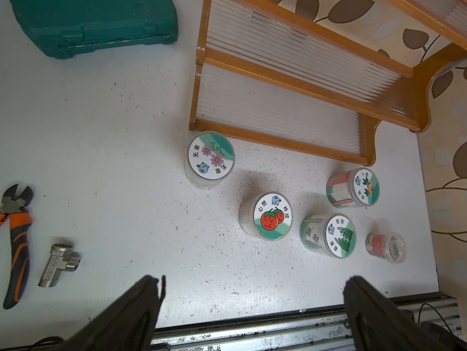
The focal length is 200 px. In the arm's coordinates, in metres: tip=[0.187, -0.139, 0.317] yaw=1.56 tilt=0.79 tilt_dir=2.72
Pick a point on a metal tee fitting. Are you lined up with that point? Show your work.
Metal tee fitting: pixel (62, 261)
Spot straight below the gripper: (192, 241)
Offset right in the image ≈ -0.185 m
Offset up in the image ≈ -0.021 m
Image right, in the arm's axes = (cos(yaw), sin(yaw)) = (cos(1.56), sin(1.56)) = (0.011, 1.000)
Image up, in the arm's axes = (-sin(yaw), cos(yaw)) = (-1.000, 0.011)
Move = offset right * image right + offset up * image up = -0.185 * (0.011, 1.000) + (-0.021) * (-1.000, 0.011) = (0.019, -0.185) m
Goal = tip + move = (0.187, -0.139) + (0.019, -0.185) = (0.206, -0.324) m
Distance to move = sqrt(0.019^2 + (-0.185)^2) = 0.186 m
Lined up (within 0.02 m)? 0.186 >= 0.02, so no
